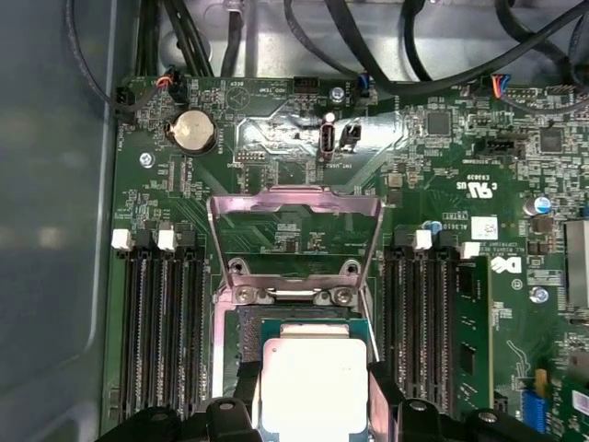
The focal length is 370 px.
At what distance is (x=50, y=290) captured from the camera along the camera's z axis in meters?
0.138

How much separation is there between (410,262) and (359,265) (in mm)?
24

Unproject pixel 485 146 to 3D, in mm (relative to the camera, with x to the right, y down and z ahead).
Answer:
(93, -37, 174)

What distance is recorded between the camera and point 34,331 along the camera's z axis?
0.427ft

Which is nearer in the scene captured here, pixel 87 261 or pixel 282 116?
pixel 87 261

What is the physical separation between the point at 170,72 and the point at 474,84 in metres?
0.150

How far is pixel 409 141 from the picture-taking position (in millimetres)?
184

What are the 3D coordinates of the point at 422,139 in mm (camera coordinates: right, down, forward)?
(66, -43, 184)

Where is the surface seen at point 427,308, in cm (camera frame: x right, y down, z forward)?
(6.4, 4.0, 17.3)

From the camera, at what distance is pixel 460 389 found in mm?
164

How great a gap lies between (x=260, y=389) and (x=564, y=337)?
15.0 cm

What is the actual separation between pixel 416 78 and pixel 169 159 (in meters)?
0.138

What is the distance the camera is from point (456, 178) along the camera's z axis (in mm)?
183

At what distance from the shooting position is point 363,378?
0.144 m

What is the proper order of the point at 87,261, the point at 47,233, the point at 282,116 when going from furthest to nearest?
the point at 282,116 → the point at 87,261 → the point at 47,233

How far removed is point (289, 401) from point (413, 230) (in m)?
0.097

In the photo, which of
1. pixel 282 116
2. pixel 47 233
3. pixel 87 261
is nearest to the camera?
pixel 47 233

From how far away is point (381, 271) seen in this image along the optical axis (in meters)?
0.177

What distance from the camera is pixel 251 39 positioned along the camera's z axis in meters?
0.202

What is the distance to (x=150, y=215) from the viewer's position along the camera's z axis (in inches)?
7.07

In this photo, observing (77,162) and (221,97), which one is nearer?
(77,162)

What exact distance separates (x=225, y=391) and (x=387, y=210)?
0.117 metres
